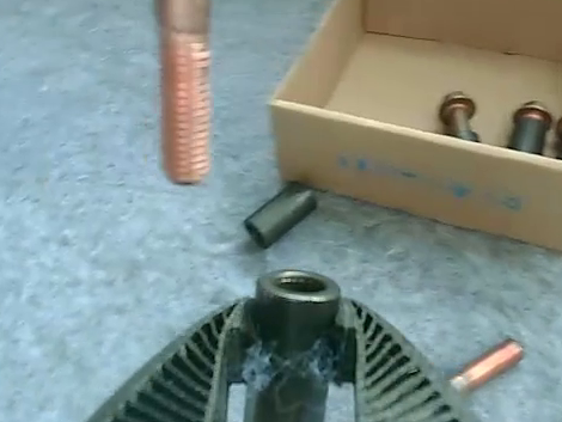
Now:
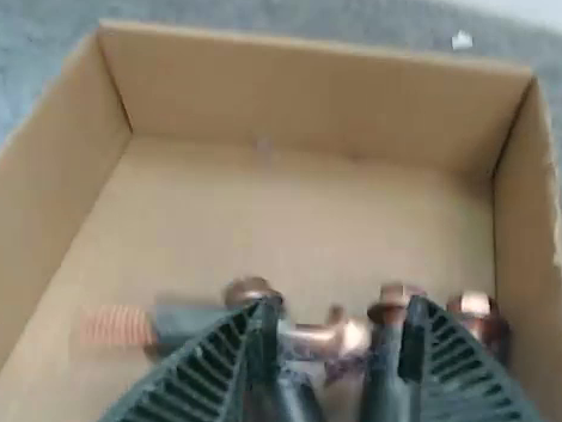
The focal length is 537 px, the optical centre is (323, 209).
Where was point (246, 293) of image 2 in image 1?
[444, 104]
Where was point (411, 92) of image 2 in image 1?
[549, 4]
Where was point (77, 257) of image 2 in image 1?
[338, 94]
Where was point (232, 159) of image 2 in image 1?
[425, 50]
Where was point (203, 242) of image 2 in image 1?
[410, 91]
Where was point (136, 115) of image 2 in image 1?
[370, 20]
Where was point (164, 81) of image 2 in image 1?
out of view
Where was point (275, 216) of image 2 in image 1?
[453, 81]
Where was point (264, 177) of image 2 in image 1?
[446, 61]
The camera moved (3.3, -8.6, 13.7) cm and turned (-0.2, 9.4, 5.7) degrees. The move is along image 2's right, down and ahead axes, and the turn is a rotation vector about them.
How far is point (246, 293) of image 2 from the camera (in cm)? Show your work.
Match in image 1: (444, 104)
Lens distortion: small
Corrected for the turn = (444, 104) rotated by (0.2, -9.4, -5.7) degrees = (343, 97)
Shift in y = 97 − 293 = -196 px
Pixels from centre = 97 − 209 = -112 px
Depth = (focal length × move down − pixels from centre × move ahead) ÷ shift = (537 × (-8.6) − (-112) × 13.7) ÷ (-196) = (-4618.2 − (-1534.4)) ÷ (-196) = -3083.8 ÷ (-196) = 15.7 cm
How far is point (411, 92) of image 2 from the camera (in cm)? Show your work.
Match in image 1: (549, 4)
Lens distortion: small
Corrected for the turn = (549, 4) rotated by (0.2, -9.4, -5.7) degrees = (431, -4)
Shift in y = -4 − 92 = -96 px
Pixels from centre = -4 − 209 = -213 px
Depth = (focal length × move down − pixels from centre × move ahead) ÷ shift = (537 × (-8.6) − (-213) × 13.7) ÷ (-96) = (-4618.2 − (-2918.1)) ÷ (-96) = -1700.1 ÷ (-96) = 17.7 cm
